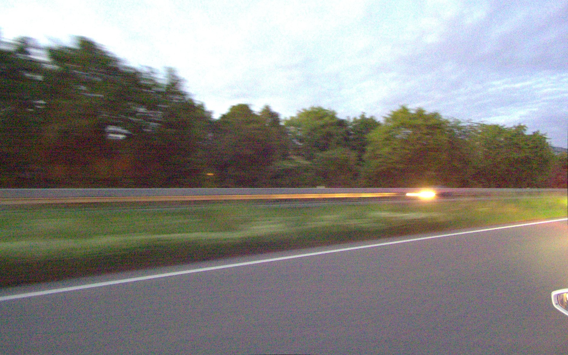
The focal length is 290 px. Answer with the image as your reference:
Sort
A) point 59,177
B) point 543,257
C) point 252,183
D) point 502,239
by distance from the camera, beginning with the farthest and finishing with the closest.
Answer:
point 252,183
point 59,177
point 502,239
point 543,257

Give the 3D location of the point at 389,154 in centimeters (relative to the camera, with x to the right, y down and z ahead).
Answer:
(1085, -248, 3046)

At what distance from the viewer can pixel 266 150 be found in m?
23.1

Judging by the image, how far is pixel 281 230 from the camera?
6324 millimetres

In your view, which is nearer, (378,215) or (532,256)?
(532,256)

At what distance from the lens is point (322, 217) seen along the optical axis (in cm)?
719

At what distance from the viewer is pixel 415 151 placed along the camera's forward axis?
30754 mm

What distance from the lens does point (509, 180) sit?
4395 centimetres

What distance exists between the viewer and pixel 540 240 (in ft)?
24.8

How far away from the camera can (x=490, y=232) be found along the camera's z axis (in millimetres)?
8454

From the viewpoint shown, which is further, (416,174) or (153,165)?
(416,174)

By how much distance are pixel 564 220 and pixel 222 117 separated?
37370 mm

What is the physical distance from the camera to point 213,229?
6349 millimetres

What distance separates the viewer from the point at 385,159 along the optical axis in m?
31.4

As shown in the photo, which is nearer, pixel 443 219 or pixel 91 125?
pixel 443 219

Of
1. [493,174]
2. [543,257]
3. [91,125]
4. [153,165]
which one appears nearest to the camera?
[543,257]

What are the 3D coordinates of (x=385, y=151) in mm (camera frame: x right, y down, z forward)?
(10320, -2862, 30148)

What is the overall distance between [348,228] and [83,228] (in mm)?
5562

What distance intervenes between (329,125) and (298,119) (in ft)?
29.3

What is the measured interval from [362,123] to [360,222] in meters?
44.6

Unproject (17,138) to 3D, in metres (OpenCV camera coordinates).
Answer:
(-14.52, -2.16, 15.78)

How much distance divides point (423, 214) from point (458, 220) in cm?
162

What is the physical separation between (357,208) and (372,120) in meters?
43.0
